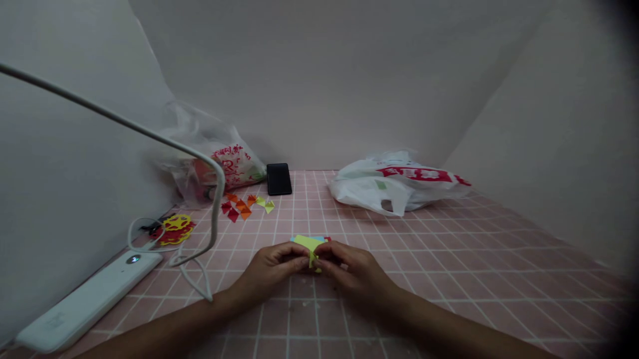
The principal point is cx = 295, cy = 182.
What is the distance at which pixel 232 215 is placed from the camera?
420mm

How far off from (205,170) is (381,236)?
48.2cm

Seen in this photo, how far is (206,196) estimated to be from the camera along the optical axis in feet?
1.481

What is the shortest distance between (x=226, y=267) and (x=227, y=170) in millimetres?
292

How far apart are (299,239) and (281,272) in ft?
0.403

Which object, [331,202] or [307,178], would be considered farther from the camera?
[307,178]

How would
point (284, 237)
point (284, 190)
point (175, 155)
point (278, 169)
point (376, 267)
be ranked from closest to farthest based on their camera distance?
point (376, 267) → point (284, 237) → point (175, 155) → point (284, 190) → point (278, 169)

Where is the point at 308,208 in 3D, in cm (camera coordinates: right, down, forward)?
(3.8, 9.6, 43.9)

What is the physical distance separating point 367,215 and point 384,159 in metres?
0.296

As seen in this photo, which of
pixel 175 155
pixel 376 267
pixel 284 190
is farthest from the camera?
pixel 284 190

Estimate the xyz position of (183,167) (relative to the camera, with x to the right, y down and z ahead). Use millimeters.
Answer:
(-285, -53, 397)

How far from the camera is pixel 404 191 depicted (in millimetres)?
355

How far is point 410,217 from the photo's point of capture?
401 millimetres

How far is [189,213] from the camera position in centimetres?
43.6

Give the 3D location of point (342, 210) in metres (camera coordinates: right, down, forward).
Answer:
(0.129, 0.101, 0.429)

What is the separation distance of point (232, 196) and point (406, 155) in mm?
624

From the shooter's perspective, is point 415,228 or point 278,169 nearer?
point 415,228

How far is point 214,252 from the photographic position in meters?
0.323

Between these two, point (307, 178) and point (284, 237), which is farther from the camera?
point (307, 178)

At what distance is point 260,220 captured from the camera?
0.404 meters

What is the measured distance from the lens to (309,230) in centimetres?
36.8

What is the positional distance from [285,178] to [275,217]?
192mm

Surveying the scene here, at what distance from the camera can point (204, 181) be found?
42.5 centimetres
